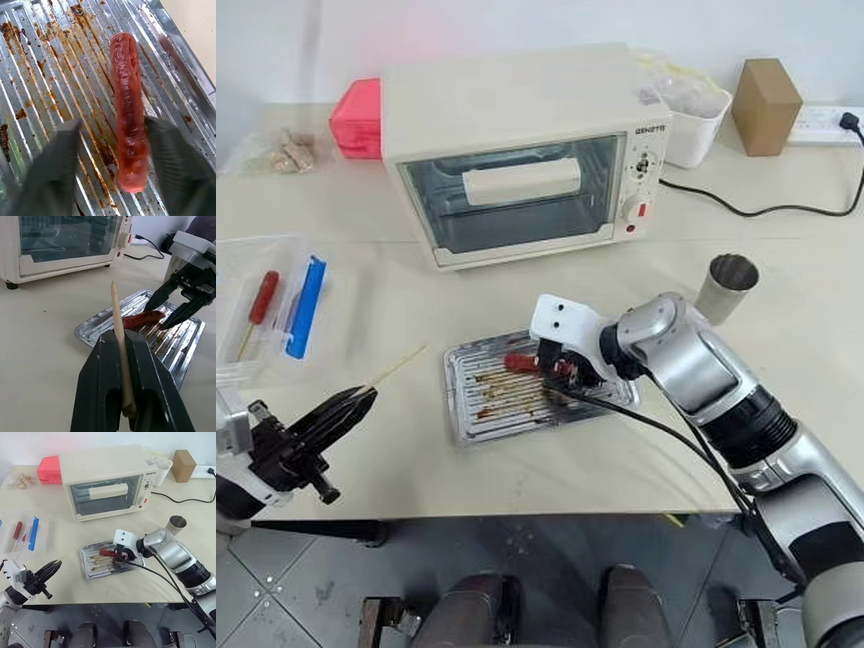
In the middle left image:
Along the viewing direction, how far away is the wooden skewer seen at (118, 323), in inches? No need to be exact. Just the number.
4
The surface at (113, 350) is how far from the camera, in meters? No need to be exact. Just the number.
0.07
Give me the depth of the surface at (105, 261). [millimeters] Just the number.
465
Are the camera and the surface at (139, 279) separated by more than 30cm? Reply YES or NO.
YES
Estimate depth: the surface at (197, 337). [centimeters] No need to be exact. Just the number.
29
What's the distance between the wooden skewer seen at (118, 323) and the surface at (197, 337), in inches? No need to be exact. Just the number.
9
